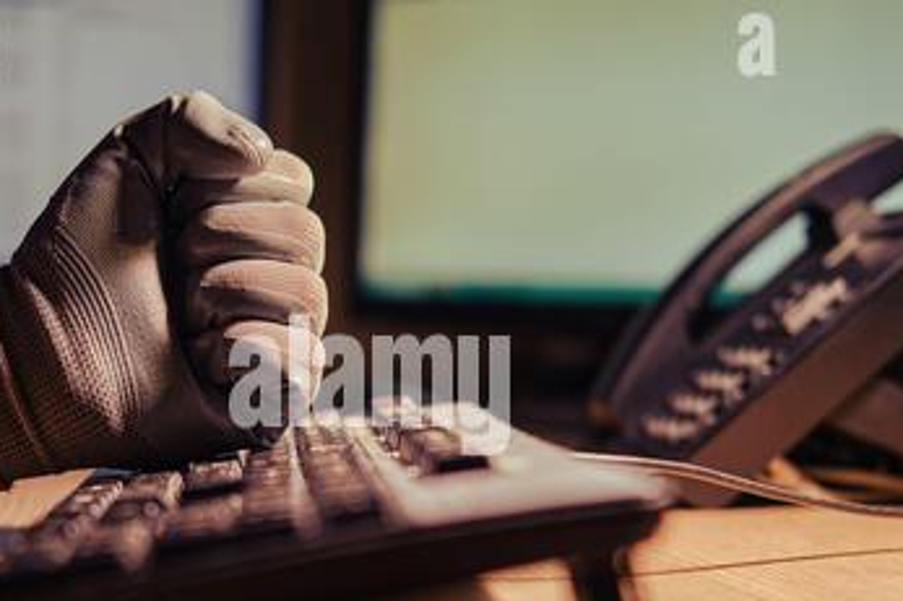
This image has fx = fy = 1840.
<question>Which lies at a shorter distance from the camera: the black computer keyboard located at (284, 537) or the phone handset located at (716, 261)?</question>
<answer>The black computer keyboard</answer>
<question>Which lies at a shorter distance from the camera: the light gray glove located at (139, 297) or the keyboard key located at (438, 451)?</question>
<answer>The keyboard key</answer>
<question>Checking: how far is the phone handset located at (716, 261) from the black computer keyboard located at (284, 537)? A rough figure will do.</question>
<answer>49 centimetres</answer>
